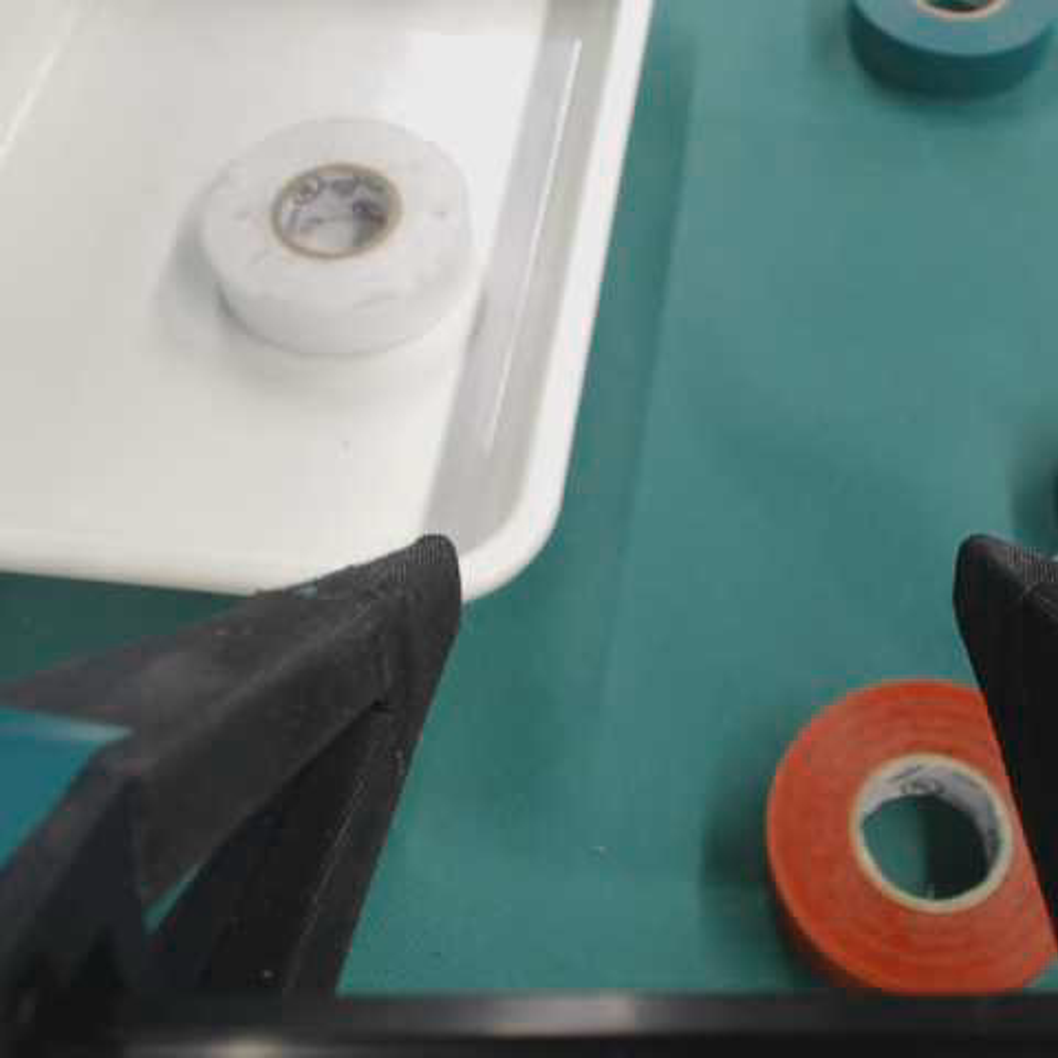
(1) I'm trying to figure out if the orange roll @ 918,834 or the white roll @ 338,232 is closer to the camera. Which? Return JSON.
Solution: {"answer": "orange roll"}
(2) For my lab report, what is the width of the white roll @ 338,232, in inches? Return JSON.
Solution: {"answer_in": 2.9}
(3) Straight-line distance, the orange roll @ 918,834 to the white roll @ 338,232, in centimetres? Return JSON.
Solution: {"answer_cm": 24.2}
